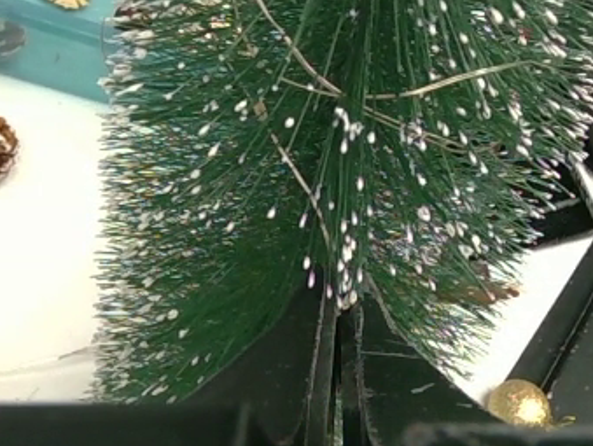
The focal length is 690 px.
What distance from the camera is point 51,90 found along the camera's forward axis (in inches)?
17.91

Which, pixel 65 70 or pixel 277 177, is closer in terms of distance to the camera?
pixel 277 177

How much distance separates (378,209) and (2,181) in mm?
344

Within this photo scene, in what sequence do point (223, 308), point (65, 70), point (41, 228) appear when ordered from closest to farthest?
point (223, 308) < point (41, 228) < point (65, 70)

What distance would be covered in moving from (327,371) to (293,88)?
0.160ft

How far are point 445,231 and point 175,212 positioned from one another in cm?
5.2

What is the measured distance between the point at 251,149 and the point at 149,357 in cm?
5.8

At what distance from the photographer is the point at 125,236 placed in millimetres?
145

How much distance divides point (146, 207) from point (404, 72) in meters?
0.060

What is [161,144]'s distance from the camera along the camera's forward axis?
0.131 metres

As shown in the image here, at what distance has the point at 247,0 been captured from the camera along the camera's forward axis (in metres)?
0.112

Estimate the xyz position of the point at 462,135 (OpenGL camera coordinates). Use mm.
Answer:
(29, 15, -116)

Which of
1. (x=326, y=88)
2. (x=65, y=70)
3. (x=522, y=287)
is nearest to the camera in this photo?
(x=326, y=88)

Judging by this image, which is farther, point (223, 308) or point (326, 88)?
point (223, 308)

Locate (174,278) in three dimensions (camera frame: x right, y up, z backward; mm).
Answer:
(-25, -11, -143)

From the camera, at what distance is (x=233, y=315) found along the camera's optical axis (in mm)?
139

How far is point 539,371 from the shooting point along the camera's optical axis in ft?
1.499

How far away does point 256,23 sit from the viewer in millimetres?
113

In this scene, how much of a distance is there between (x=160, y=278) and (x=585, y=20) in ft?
0.314

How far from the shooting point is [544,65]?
4.44 inches

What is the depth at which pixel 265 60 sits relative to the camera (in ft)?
0.379

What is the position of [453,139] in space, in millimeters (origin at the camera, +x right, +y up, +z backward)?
(27, 14, -116)
